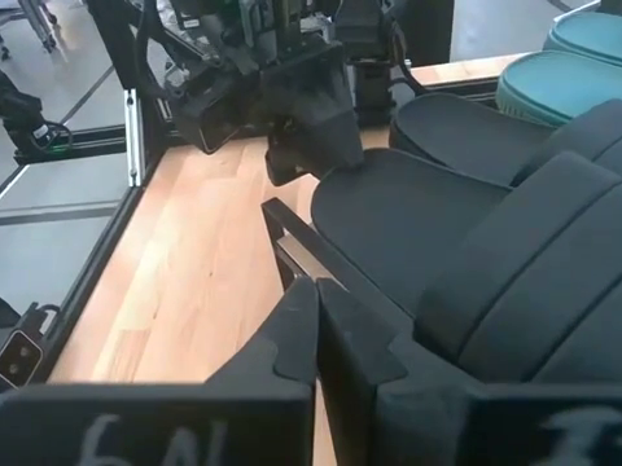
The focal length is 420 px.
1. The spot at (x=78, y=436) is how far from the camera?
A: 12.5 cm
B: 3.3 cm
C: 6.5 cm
B
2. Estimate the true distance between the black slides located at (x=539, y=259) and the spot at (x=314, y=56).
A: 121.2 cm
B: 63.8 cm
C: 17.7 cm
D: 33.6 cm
C
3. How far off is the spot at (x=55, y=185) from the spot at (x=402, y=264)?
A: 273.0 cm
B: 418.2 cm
A
